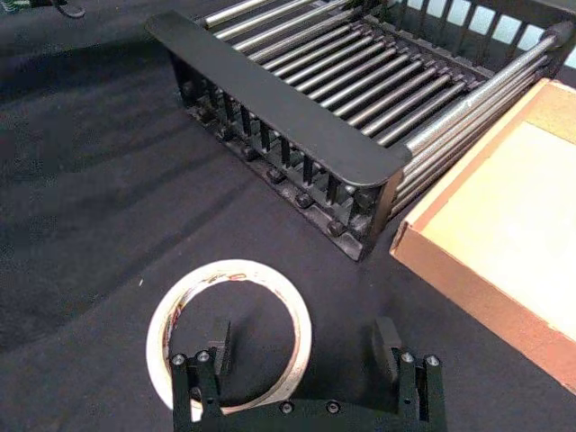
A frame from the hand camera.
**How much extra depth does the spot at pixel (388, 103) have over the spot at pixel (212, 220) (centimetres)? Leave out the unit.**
5.6

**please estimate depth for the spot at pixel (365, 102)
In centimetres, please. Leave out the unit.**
31.9

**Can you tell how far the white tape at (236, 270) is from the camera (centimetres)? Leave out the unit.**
22.6

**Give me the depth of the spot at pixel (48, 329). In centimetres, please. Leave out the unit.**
21.2

